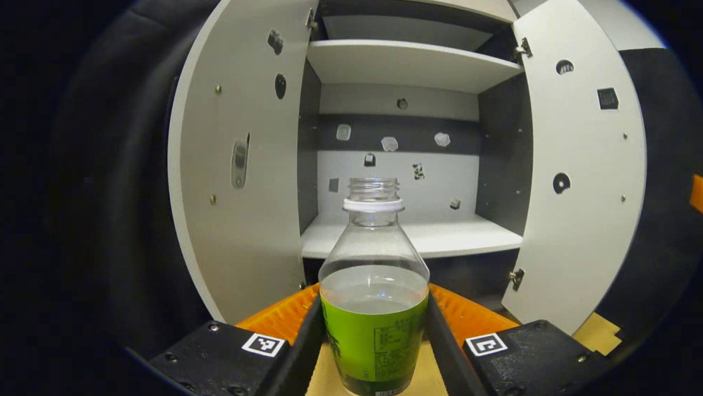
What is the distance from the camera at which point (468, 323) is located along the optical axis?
0.271 ft

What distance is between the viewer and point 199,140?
12.5 centimetres

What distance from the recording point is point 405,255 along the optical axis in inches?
4.45

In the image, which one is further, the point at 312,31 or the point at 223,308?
the point at 312,31

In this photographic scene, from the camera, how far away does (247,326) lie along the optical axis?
0.279 ft

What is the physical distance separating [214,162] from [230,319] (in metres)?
0.147

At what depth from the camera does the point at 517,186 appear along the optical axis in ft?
1.319

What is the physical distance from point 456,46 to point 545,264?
0.719m

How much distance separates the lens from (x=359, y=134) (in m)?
0.597

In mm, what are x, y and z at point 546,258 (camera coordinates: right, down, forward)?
(344, 131, 278)

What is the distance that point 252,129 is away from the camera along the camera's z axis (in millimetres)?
199

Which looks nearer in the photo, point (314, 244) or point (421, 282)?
point (421, 282)

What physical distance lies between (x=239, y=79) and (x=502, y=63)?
0.482 metres

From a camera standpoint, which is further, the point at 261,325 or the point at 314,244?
the point at 314,244

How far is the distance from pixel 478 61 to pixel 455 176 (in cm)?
37.6

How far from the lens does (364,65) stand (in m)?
0.429

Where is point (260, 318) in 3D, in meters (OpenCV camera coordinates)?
(-0.049, 0.071, 0.094)

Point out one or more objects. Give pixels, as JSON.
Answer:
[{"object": "clear uncapped bottle", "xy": [374, 345]}]
